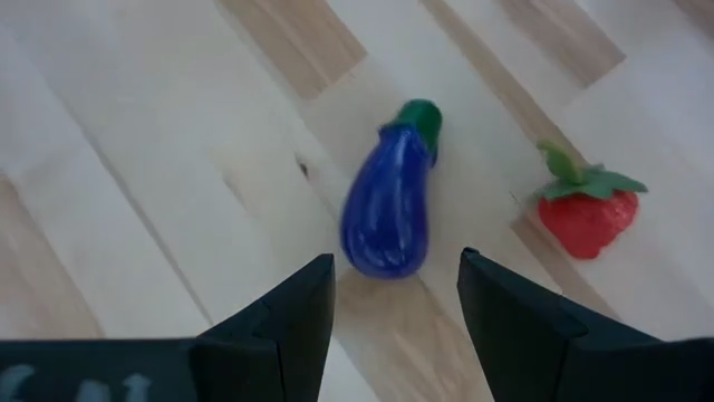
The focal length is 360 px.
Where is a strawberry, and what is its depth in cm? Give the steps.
Position in the image: (588, 202)
Endpoints: (560, 240), (592, 166)
Span in the image = √((592 − 560)² + (240 − 166)²) = 81 px
Actual span ≈ 3.0 cm
Distance from the camera = focal length × actual span / span in the image = 360 × 3.0 / 81 = 13.3 cm
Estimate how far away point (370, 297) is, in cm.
15.5
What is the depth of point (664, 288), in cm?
14.3
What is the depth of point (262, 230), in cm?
16.3
